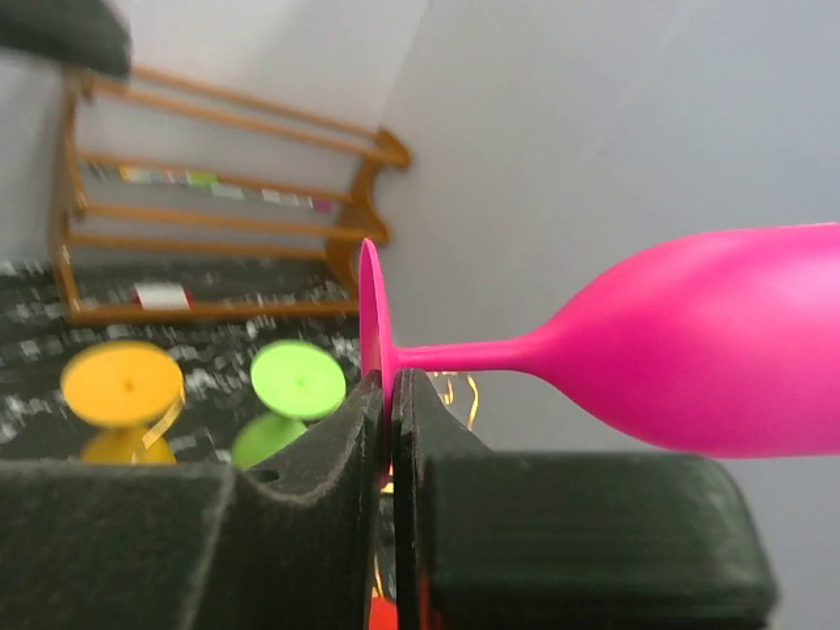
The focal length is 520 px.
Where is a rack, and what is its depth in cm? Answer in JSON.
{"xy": [377, 150], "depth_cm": 87.1}
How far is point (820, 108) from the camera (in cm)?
52.0
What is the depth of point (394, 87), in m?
0.911
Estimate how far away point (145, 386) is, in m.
0.368
